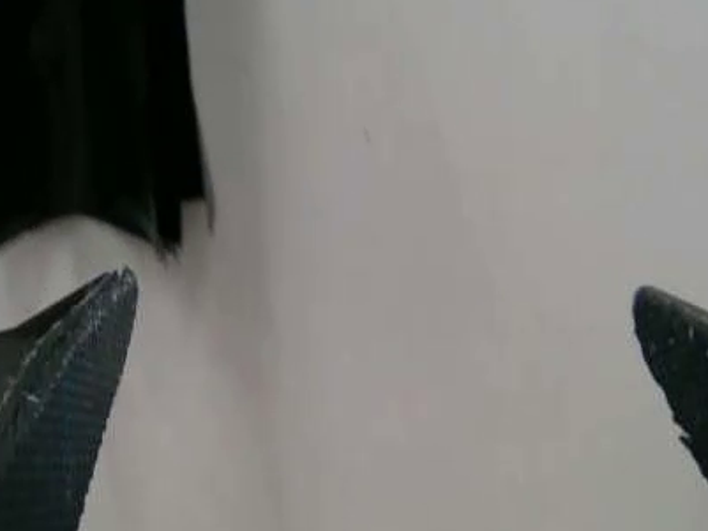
Checking: how far is point [131, 443] from my camera right now?
Answer: 53 centimeters.
Work out how far point [325, 463] is from the camera's viewpoint.
Answer: 51 centimeters.
Can you tell how far point [180, 362] is from the camera?
Answer: 51 centimeters.
